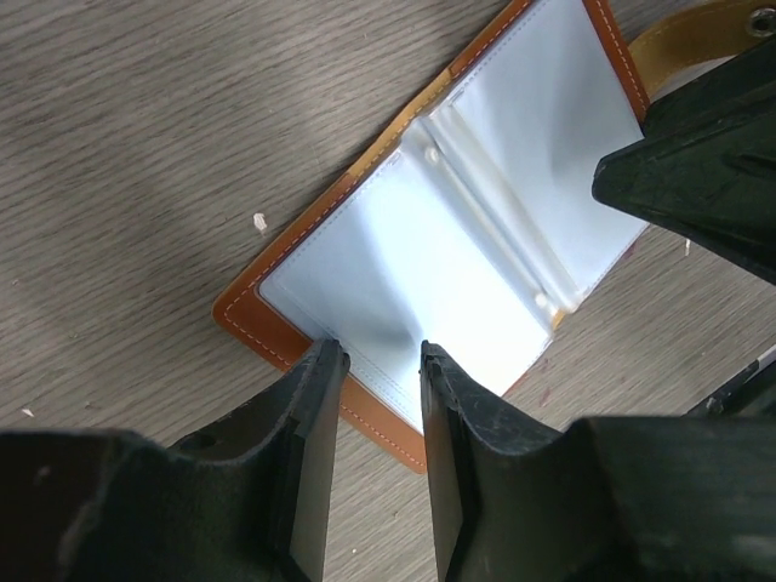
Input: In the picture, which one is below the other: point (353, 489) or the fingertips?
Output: Point (353, 489)
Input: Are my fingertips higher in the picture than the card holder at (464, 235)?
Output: No
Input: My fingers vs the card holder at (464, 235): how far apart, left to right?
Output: Right by 0.028 m
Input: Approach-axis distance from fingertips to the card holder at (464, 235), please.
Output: 0.031 m
